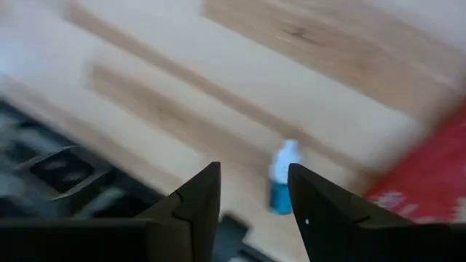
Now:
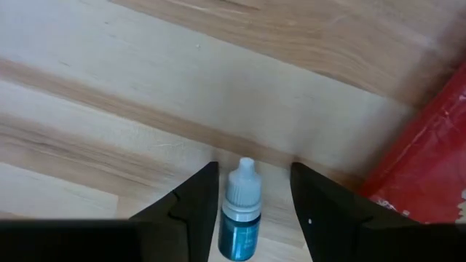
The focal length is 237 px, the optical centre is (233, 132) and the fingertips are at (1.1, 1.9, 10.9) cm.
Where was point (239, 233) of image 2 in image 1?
[284, 192]
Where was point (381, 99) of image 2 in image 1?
[407, 118]
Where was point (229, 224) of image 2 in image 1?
[275, 185]
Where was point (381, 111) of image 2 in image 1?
[407, 127]
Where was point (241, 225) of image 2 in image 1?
[284, 186]
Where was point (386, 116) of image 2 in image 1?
[410, 131]
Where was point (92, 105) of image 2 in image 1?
[209, 94]
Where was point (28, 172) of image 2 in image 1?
[160, 129]
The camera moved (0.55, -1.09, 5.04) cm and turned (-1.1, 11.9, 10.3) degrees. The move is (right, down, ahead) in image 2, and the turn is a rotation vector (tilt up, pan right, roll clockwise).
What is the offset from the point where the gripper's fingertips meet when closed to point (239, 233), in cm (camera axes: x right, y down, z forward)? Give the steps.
Match in image 1: (284, 192)
Lens distortion: small
With the camera's turn undone = (284, 192) rotated by (1.1, -11.9, -10.3) degrees = (243, 180)
Shift in y = 180 - 233 = -53 px
Pixels from centre = 180 - 132 = 48 px
Depth = (focal length * move down - pixels from centre * move ahead) / shift = (237 * (-1.09) - 48 * 5.04) / (-53) = (-258.33 - 241.92) / (-53) = -500.25 / (-53) = 9.4 cm
Right of the camera = (x - centre x) * depth / focal length = (239 - 233) * 9.4 / 237 = 0.2 cm
Down from the camera = (y - centre y) * depth / focal length = (233 - 132) * 9.4 / 237 = 4.0 cm
Offset = (right, down, depth) - fingertips = (0.2, 4.0, 9.4) - (1.1, 1.9, 10.9) = (-0.9, 2.1, -1.5) cm
Would closing now pinch that exact spot? maybe
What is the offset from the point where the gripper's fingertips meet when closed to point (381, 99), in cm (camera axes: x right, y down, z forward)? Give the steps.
Match in image 1: (407, 118)
Lens distortion: small
With the camera's turn undone = (407, 118) rotated by (1.1, -11.9, -10.3) degrees = (336, 92)
Shift in x = 336 - 381 = -45 px
Pixels from centre = 336 - 233 = 103 px
Depth = (focal length * move right - pixels from centre * move ahead) / shift = (237 * 0.55 - 103 * 5.04) / (-45) = (130.35 - 519.12) / (-45) = -388.77 / (-45) = 8.6 cm
Right of the camera = (x - centre x) * depth / focal length = (381 - 233) * 8.6 / 237 = 5.4 cm
Down from the camera = (y - centre y) * depth / focal length = (99 - 132) * 8.6 / 237 = -1.2 cm
Offset = (right, down, depth) - fingertips = (5.4, -1.2, 8.6) - (1.1, 1.9, 10.9) = (4.3, -3.1, -2.3) cm
Would closing now pinch that exact spot? no
